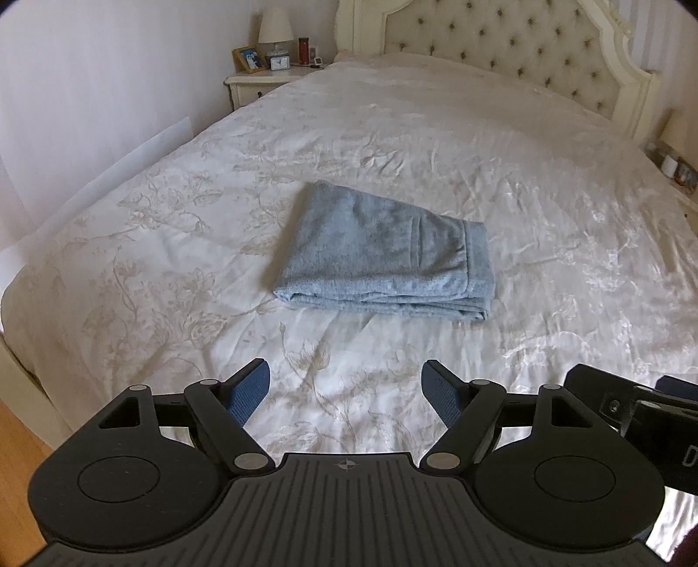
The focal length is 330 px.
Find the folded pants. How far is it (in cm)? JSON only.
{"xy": [384, 257], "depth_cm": 43.2}
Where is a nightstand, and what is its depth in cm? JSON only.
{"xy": [258, 83], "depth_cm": 146.5}
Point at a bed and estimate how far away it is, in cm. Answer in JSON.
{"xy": [545, 183], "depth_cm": 63.0}
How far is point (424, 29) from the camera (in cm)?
116.8
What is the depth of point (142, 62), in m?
1.035
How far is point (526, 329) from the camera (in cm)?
38.8
